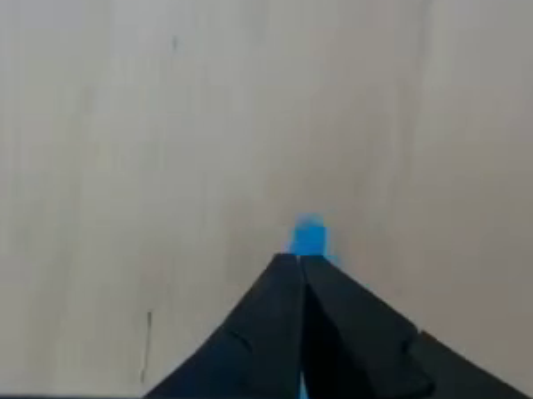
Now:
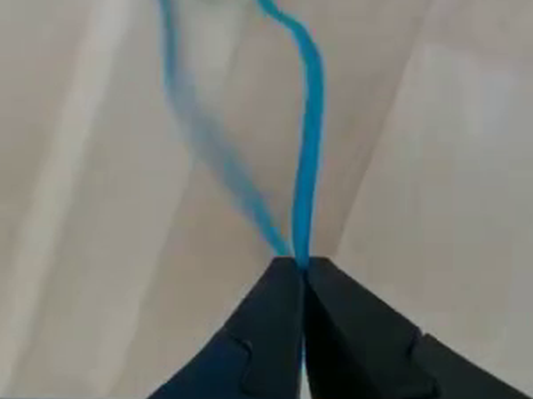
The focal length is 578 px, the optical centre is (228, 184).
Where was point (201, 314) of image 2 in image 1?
out of view
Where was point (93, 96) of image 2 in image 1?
out of view
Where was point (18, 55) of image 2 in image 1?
out of view
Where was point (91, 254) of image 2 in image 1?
out of view
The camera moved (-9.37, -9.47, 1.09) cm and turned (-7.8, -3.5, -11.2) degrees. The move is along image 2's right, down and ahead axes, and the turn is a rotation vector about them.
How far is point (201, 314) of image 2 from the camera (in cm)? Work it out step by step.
Same point in image 1: out of view, so can't triangulate
Depth by eye: about 16.5 cm
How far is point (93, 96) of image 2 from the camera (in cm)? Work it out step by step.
Same point in image 1: out of view, so can't triangulate
Depth by eye: about 16.6 cm
